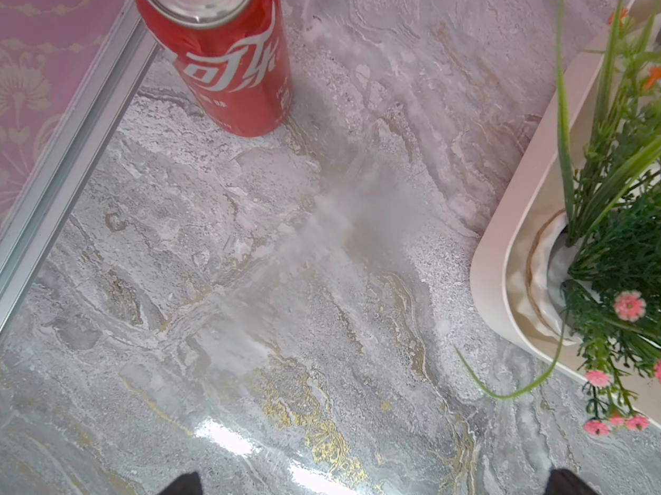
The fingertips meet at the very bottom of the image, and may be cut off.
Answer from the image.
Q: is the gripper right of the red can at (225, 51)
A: Yes
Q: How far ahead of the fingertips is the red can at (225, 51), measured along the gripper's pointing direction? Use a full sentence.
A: In the gripper's forward direction, the gap from the tips to the red can at (225, 51) measures 12.8 cm.
